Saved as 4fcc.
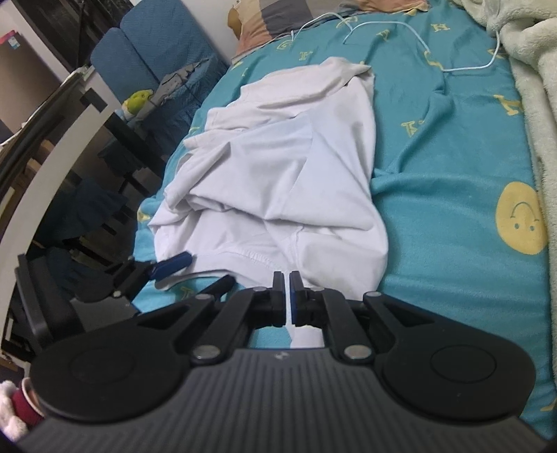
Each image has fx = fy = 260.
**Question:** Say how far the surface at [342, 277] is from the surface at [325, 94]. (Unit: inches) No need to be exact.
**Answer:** 10 inches

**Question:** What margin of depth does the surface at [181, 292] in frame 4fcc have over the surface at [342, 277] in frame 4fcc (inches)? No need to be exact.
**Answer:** 4 inches

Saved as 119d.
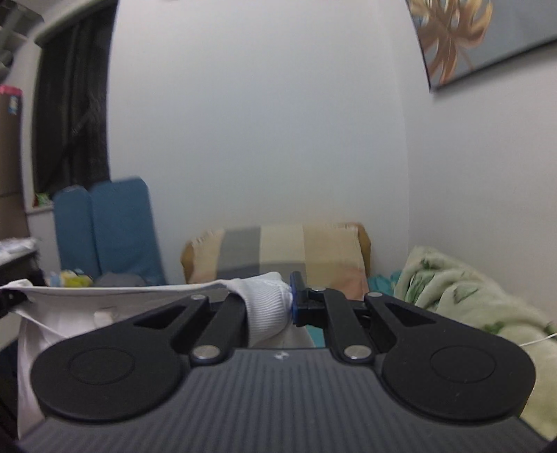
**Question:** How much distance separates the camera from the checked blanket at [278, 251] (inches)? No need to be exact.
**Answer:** 39 inches

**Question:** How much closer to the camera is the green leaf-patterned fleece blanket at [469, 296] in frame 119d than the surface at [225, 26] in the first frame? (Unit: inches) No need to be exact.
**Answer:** 23 inches

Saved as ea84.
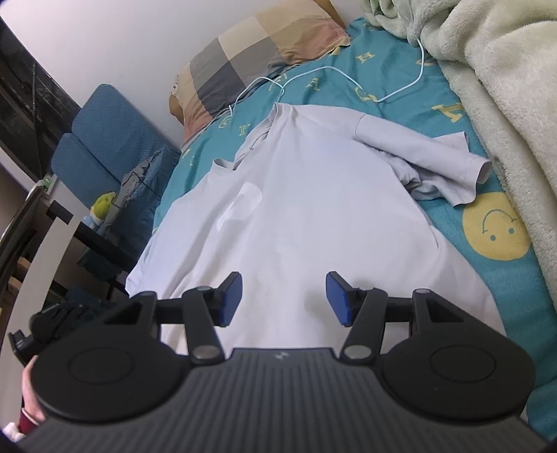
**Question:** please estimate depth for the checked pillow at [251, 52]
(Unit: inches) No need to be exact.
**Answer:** 31 inches

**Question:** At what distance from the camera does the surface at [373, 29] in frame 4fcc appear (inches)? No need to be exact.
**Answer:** 19 inches

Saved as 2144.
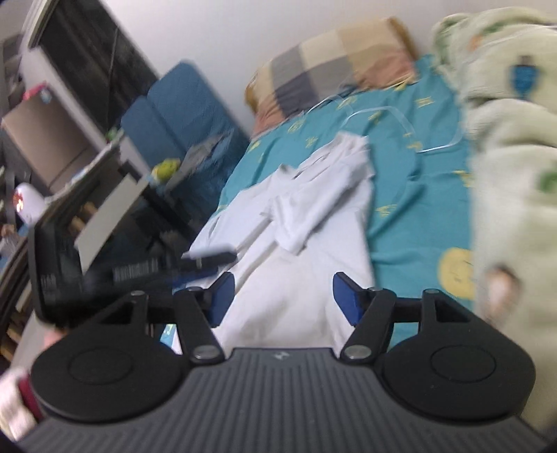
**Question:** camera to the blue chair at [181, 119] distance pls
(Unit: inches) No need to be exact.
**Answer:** 54 inches

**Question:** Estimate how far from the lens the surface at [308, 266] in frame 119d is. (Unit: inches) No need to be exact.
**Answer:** 37 inches

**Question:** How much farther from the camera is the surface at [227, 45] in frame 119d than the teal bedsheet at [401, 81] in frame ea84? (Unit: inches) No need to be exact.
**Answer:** 28 inches

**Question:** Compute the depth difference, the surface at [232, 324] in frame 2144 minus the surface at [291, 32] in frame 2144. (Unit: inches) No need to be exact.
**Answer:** -25 inches

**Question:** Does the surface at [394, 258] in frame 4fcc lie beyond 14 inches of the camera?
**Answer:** no

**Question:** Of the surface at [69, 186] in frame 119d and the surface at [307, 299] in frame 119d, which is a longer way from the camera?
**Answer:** the surface at [69, 186] in frame 119d

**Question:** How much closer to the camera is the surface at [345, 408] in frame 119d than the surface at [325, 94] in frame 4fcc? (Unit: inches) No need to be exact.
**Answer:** 12 inches

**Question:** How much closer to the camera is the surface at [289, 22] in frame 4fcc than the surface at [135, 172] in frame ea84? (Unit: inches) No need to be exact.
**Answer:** 13 inches

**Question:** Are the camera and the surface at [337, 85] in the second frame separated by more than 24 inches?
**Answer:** yes

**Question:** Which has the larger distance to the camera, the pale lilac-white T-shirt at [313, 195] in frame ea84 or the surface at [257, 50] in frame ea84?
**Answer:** the surface at [257, 50] in frame ea84

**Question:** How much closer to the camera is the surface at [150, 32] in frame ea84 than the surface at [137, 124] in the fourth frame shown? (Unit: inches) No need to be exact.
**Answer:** 21 inches

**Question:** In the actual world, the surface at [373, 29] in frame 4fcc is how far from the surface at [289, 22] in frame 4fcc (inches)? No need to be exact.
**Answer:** 14 inches

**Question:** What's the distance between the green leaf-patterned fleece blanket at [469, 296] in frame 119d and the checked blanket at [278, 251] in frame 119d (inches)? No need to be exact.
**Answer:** 28 inches

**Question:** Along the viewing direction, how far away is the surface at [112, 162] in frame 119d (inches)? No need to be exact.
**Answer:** 46 inches

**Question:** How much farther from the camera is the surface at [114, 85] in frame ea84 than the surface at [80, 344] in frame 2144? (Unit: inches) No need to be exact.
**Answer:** 37 inches

